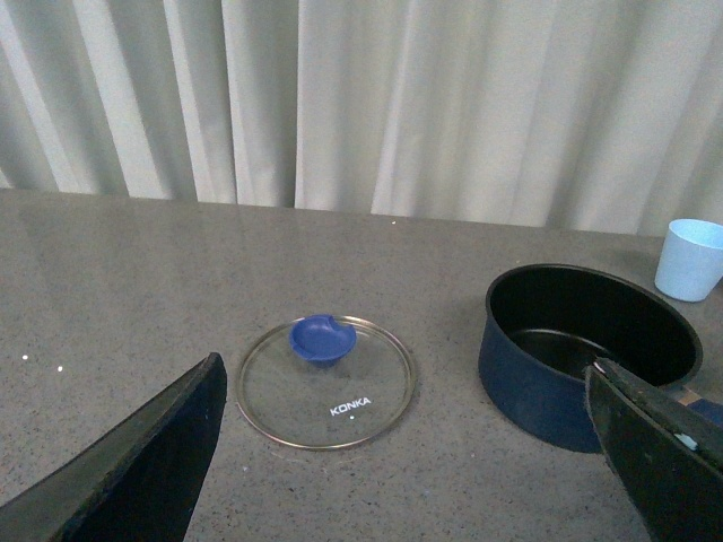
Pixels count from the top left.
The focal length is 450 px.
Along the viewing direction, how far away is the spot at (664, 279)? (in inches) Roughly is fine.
Around 22 in.
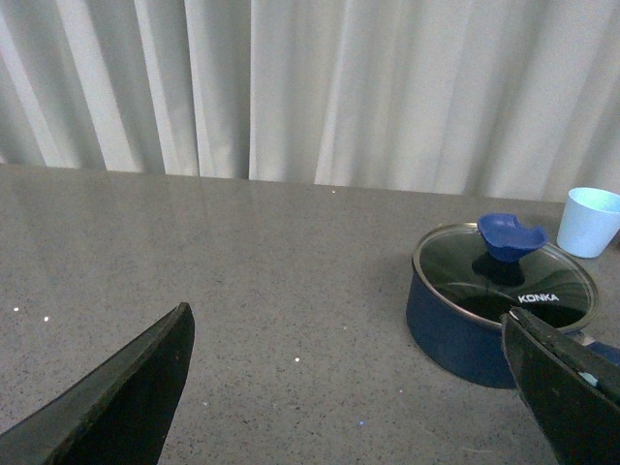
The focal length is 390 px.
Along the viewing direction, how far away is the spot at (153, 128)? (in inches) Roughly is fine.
Around 29 in.
